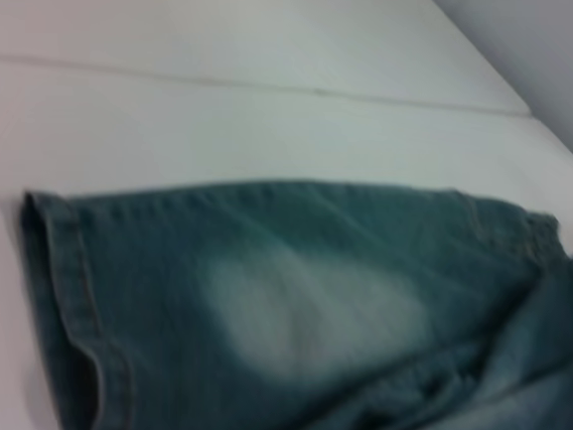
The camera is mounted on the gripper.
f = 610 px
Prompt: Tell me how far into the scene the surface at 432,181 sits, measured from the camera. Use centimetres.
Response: 59.8 cm

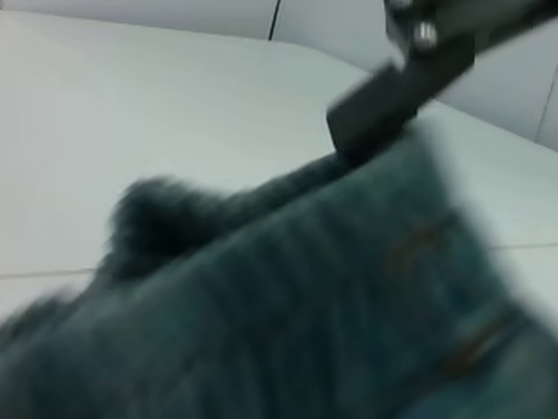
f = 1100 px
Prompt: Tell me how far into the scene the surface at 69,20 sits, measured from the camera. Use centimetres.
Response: 112.2 cm

